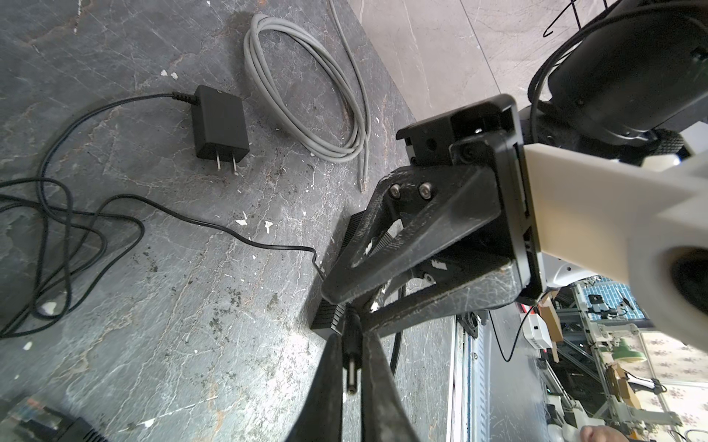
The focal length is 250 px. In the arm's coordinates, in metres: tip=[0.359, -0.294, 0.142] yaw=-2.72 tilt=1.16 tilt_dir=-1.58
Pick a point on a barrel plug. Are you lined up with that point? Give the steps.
Barrel plug: at (350, 369)
Where the gripper would land if it went straight down: (224, 358)
Gap right in the picture ≈ -0.011 m (measured parallel to the ground, though from here the point appears right of the landing spot)
Gap up in the picture ≈ -0.005 m
Picture right, in the arm's axes = (cos(yaw), sin(yaw)) = (cos(-2.72), sin(-2.72)) = (-0.912, -0.409)
Picture up, in the arm's axes = (-sin(yaw), cos(yaw)) = (0.409, -0.912)
Move = gap right · picture right + gap up · picture up = -0.011 · (-0.912, -0.409) + (-0.005) · (0.409, -0.912) = (0.008, 0.009) m
Target = tip + move = (0.359, -0.294) + (0.008, 0.009) = (0.367, -0.285) m
Length of the move = √(0.008² + 0.009²) = 0.012 m
Lined up (within 0.02 m)? 0.012 < 0.02, so yes
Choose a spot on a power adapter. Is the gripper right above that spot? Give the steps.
Power adapter: at (218, 122)
Where the gripper would land if it went straight down: (224, 358)
Gap right in the picture ≈ -0.053 m
Gap up in the picture ≈ 0.154 m
Picture right, in the arm's axes = (cos(yaw), sin(yaw)) = (cos(-2.72), sin(-2.72)) = (-0.912, -0.409)
Picture up, in the arm's axes = (-sin(yaw), cos(yaw)) = (0.409, -0.912)
Move = gap right · picture right + gap up · picture up = -0.053 · (-0.912, -0.409) + 0.154 · (0.409, -0.912) = (0.111, -0.119) m
Target = tip + move = (0.359, -0.294) + (0.111, -0.119) = (0.470, -0.413) m
Length of the move = √(0.111² + (-0.119)²) = 0.163 m
Lined up (within 0.02 m)? 0.163 ≥ 0.02, so no
